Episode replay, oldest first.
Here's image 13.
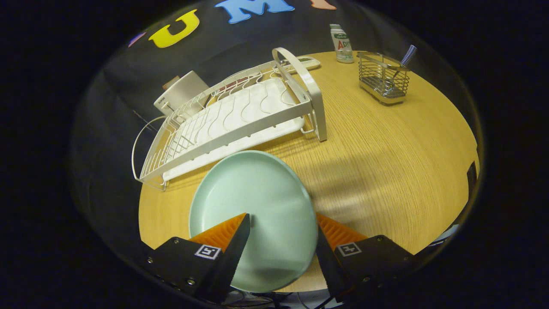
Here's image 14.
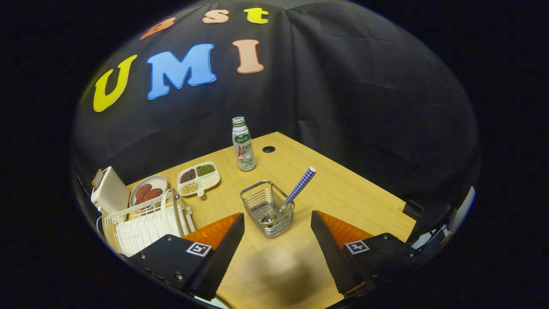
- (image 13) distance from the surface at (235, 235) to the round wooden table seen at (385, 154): 23.0 cm
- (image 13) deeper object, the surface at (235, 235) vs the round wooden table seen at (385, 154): the round wooden table seen at (385, 154)
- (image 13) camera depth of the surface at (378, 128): 19.6 cm
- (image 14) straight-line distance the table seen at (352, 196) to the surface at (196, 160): 62.1 cm
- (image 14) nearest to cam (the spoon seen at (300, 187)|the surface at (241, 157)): the spoon seen at (300, 187)
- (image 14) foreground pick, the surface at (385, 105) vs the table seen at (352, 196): the table seen at (352, 196)
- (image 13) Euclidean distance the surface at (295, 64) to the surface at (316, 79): 25.6 cm
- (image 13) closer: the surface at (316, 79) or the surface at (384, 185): the surface at (384, 185)
